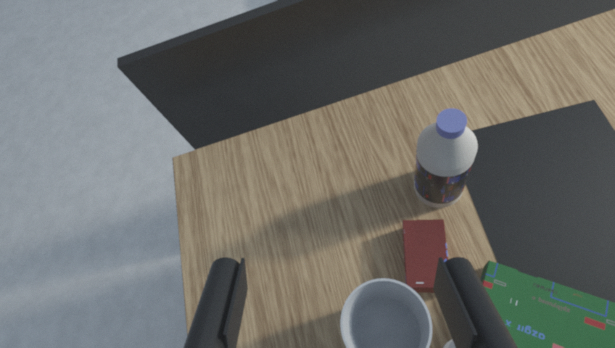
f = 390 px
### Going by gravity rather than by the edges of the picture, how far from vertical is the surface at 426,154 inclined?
31°

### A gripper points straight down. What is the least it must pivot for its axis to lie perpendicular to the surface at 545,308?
0°

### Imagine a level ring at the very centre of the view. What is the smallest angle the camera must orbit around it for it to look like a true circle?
29°

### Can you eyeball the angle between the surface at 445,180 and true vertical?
0°

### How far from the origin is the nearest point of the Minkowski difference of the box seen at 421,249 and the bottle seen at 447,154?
0.028 m

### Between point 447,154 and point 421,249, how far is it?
0.130 m

